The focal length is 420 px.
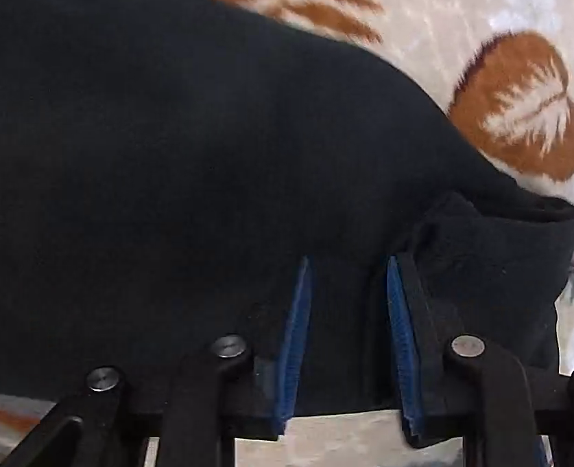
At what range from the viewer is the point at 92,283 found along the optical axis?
0.114m

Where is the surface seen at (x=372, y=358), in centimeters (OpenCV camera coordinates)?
(3.2, 5.0, 16.1)

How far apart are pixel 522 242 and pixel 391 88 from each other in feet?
0.282

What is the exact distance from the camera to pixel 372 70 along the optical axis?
0.142m

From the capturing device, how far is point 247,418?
0.227ft

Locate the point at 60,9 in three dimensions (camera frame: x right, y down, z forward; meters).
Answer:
(-0.067, -0.059, 0.095)

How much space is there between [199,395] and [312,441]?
12.0 cm

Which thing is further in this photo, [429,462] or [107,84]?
[429,462]

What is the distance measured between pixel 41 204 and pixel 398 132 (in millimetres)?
122

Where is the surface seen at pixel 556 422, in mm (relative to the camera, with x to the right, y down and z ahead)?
(49, 39, 63)

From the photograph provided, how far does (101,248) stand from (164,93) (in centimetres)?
4.8

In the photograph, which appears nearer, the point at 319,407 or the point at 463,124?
the point at 319,407

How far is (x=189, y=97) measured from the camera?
0.114 m

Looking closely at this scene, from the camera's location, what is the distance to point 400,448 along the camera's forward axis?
192 millimetres

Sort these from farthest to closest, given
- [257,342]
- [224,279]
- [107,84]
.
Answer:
[224,279] → [107,84] → [257,342]

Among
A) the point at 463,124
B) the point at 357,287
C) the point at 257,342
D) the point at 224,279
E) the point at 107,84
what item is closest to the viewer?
the point at 257,342

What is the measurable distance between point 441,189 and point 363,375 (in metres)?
0.080

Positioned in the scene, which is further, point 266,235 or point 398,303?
point 266,235

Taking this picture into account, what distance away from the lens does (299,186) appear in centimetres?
13.4

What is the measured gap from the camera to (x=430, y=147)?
153 mm

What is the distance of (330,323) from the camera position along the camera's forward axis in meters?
0.152

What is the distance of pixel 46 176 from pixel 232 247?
0.194ft

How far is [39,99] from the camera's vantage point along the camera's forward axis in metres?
0.097
